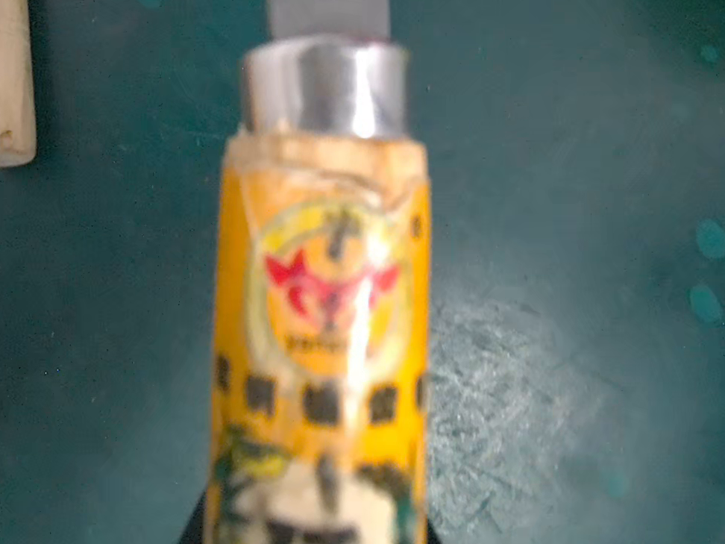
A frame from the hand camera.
What is the distance between the camera and the point at 451,320 in cm? Just the number.
Answer:
22
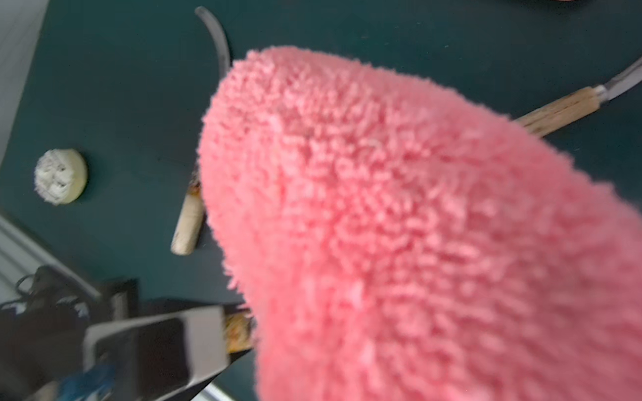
What is the distance between the camera and the point at 473,60 in cm? Just the number.
Answer:
30
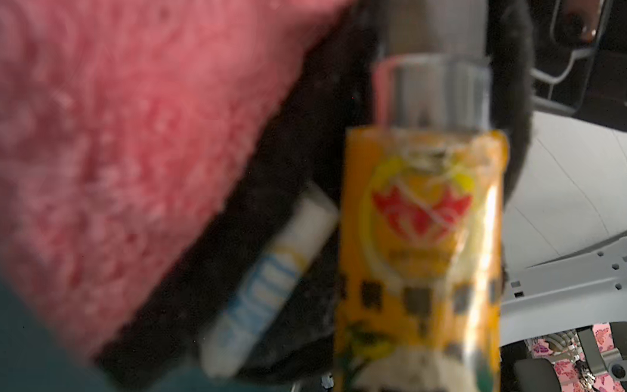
What is the distance between the camera and the point at 89,8 in cm? Just the number.
Answer:
5
